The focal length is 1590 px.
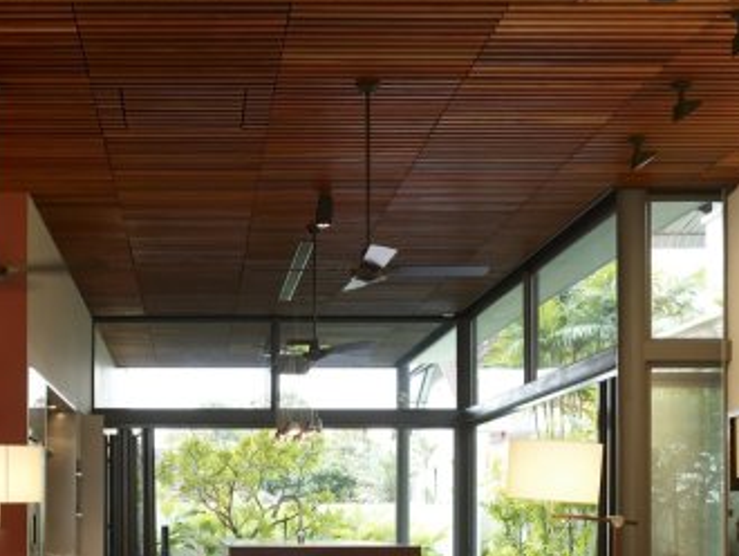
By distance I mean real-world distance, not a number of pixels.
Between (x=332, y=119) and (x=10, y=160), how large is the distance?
1954mm

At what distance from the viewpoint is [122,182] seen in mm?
9352

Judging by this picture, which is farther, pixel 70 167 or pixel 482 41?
pixel 70 167

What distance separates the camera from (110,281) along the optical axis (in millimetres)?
13048

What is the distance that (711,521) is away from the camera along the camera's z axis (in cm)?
960

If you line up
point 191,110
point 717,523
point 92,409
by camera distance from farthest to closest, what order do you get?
point 92,409, point 717,523, point 191,110

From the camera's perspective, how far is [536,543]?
1248 centimetres

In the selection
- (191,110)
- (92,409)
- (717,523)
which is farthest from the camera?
(92,409)

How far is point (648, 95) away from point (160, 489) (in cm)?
795

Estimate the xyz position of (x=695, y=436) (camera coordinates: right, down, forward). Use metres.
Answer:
(1.95, 0.96, 9.86)

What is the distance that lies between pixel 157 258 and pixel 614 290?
143 inches

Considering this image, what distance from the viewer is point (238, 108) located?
7.76m

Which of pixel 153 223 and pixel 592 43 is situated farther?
pixel 153 223

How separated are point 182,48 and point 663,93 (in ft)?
7.91

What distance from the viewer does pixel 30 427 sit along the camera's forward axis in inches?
389

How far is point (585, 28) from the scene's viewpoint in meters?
6.71

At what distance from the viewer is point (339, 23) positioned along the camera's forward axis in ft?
21.3

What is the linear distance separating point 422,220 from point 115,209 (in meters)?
2.06

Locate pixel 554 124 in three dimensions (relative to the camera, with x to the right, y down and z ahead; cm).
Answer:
(93, -77, 825)

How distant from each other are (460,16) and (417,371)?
890cm

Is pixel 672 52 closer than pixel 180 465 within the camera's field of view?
Yes

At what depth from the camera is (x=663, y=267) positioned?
10010mm

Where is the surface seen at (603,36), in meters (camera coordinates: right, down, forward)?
(0.97, -1.00, 6.84)
